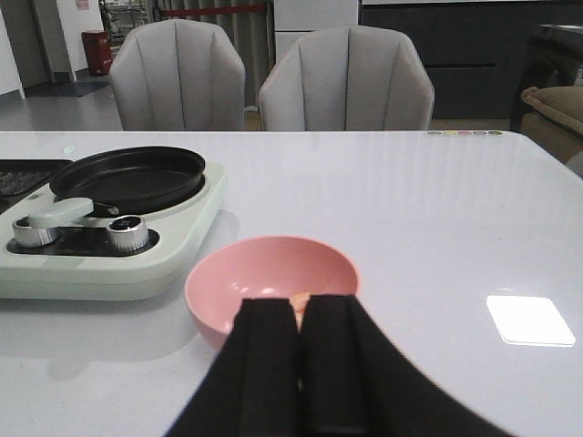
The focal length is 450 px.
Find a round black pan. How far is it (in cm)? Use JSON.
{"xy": [152, 177], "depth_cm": 54.2}
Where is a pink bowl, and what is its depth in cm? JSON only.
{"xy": [282, 266], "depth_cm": 39.3}
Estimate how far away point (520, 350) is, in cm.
35.0
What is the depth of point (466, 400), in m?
0.309
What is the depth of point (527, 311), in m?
0.390
